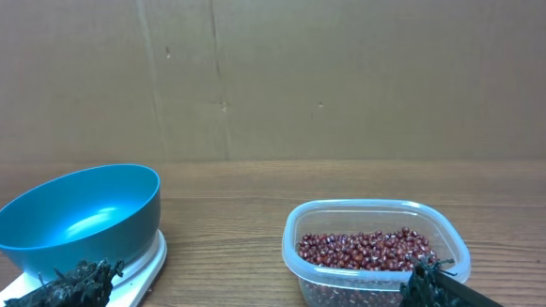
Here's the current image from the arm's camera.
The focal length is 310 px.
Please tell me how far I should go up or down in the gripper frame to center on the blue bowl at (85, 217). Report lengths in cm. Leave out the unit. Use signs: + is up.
-15.4
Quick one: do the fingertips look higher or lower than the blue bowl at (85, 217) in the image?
Lower.
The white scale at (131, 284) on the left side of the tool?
Yes.
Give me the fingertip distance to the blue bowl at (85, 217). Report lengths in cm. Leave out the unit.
38.1
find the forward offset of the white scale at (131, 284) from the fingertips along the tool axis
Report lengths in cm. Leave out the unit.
16.7
